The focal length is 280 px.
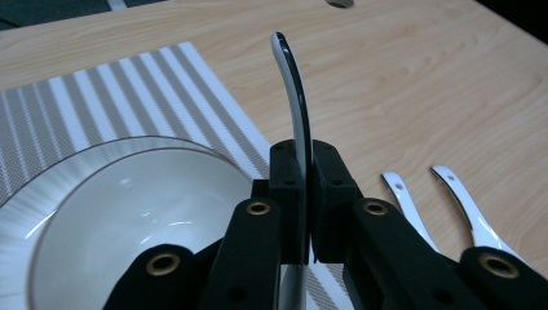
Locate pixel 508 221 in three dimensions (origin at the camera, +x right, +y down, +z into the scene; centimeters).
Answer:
(21.6, 6.1, 25.7)

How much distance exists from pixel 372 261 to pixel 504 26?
23.01 inches

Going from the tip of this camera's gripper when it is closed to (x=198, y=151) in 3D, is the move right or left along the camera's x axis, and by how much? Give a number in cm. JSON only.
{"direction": "left", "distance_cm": 5.5}

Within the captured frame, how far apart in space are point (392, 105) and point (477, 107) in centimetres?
11.3

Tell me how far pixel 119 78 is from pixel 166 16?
0.122 meters

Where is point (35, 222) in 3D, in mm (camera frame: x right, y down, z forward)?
(-162, 46, 189)

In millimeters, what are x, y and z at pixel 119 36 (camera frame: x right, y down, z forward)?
(-182, -139, 327)

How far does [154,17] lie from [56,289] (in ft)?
1.087

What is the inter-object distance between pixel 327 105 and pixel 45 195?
0.260m

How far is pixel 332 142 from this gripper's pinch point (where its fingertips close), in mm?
176

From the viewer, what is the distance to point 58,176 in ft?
0.648

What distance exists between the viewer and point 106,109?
0.879 feet

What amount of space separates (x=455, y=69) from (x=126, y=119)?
41.1cm

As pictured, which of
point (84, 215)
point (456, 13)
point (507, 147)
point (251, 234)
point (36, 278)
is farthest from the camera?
point (456, 13)

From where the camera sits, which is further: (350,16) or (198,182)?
(350,16)

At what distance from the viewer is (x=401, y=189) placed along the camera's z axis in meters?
0.252

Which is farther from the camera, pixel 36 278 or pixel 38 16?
pixel 38 16

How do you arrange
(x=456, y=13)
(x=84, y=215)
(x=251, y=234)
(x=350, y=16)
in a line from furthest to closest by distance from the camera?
(x=456, y=13) → (x=350, y=16) → (x=84, y=215) → (x=251, y=234)

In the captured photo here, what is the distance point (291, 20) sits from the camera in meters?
0.390

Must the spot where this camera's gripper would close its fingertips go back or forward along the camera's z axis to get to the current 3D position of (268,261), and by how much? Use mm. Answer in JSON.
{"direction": "back", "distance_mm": 57}

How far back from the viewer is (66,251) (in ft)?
0.469

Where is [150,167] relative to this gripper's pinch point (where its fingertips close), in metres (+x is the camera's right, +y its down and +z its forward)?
(-0.084, 0.000, 0.055)

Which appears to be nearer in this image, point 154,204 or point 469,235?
point 154,204

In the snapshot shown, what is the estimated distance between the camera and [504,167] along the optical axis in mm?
292

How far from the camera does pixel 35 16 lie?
1.248 meters

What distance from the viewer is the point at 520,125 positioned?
0.332m

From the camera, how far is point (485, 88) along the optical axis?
36.2 cm
